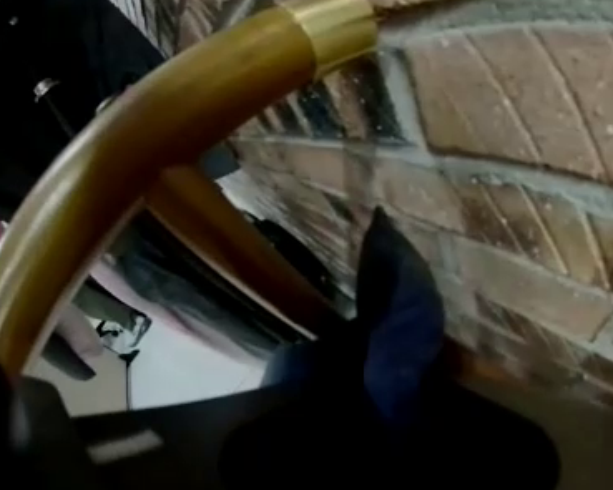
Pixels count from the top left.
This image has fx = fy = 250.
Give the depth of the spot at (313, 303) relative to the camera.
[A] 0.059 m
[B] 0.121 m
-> [B] 0.121 m
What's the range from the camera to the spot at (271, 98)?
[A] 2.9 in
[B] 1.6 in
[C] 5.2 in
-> [A] 2.9 in
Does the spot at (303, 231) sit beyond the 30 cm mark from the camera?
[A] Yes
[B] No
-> [A] Yes
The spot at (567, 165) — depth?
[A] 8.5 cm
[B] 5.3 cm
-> [B] 5.3 cm
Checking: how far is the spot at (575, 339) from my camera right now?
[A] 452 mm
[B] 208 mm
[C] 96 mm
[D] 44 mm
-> [C] 96 mm
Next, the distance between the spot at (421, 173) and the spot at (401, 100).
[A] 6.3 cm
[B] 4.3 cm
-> [B] 4.3 cm
